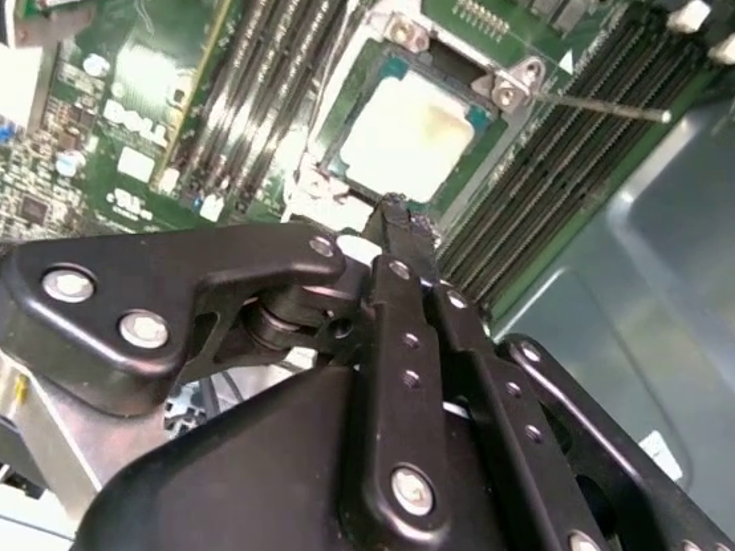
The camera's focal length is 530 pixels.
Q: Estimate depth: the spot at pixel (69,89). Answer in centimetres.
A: 20.7 centimetres
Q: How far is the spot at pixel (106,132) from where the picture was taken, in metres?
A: 0.216 metres
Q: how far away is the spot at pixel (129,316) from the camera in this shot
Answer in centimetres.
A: 7.0 centimetres
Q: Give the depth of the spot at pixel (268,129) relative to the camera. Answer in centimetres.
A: 21.3 centimetres
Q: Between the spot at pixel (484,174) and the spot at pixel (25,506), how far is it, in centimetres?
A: 25.1 centimetres
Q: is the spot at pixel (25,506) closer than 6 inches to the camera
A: no
